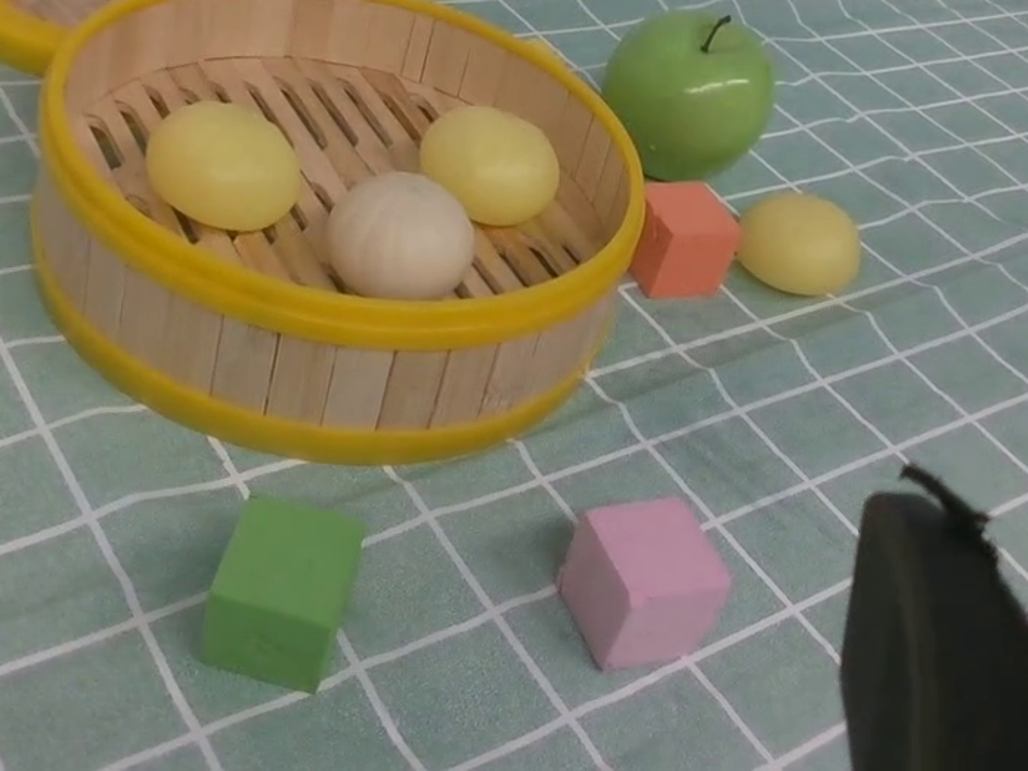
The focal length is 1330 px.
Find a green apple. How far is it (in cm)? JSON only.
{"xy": [687, 89], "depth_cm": 60.0}
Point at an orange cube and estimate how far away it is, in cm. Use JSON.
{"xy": [693, 234], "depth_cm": 53.8}
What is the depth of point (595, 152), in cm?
53.1
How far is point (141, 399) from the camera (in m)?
0.43
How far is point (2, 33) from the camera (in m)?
0.57
